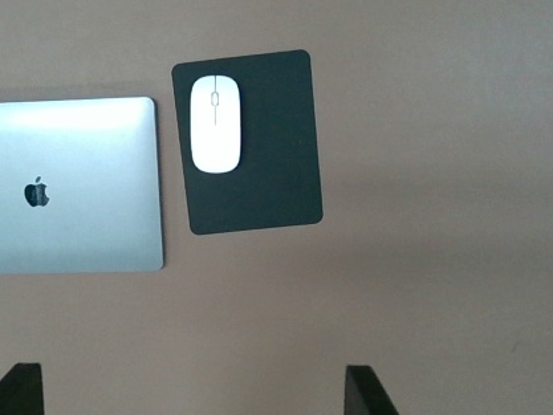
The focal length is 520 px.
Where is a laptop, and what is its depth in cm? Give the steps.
Position in the image: (31, 186)
Endpoints: (30, 103), (38, 272)
Apparent span = √((38 − 30)² + (272 − 103)²) = 169 px
Real span ≈ 21.0 cm
Distance from the camera = focal length × real span / apparent span = 520 × 21.0 / 169 = 64.6 cm
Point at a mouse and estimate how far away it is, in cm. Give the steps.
Position in the image: (214, 100)
Endpoints: (215, 76), (215, 173)
Apparent span = 173 − 76 = 97 px
Real span ≈ 11.4 cm
Distance from the camera = focal length × real span / apparent span = 520 × 11.4 / 97 = 61.1 cm
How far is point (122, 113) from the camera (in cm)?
61.1
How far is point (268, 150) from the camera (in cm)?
62.1
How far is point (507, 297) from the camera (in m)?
0.64
